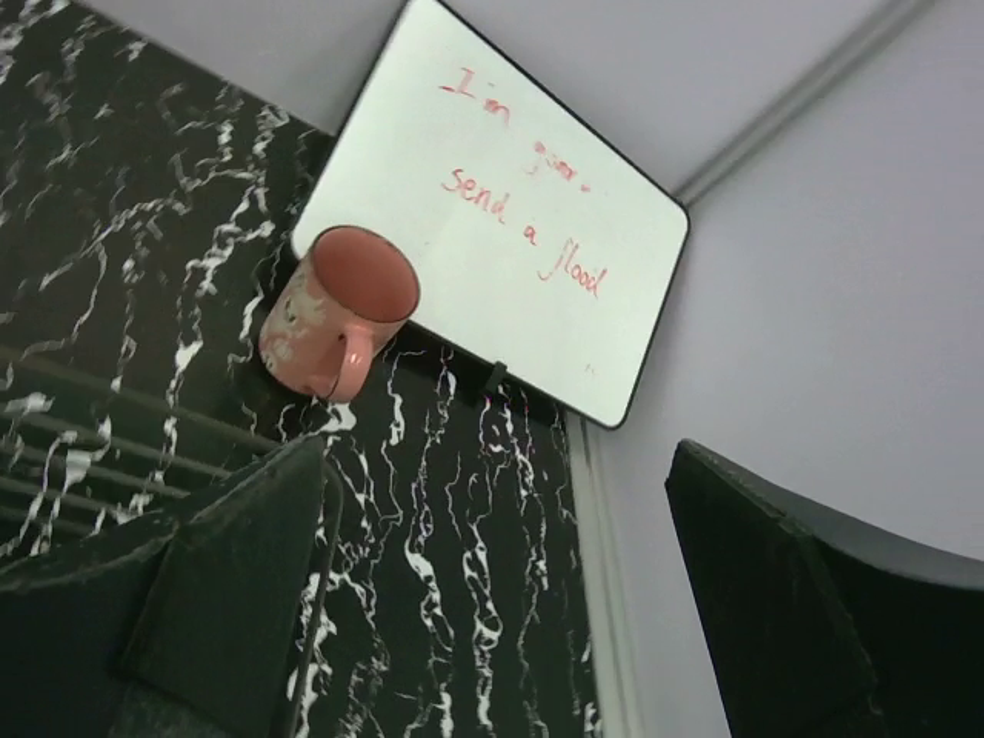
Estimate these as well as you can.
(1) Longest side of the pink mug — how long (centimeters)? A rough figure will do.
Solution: 14cm
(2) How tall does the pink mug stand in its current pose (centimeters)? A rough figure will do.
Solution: 12cm
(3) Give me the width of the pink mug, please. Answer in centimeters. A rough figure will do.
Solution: 8cm
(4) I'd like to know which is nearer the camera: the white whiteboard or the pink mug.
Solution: The pink mug
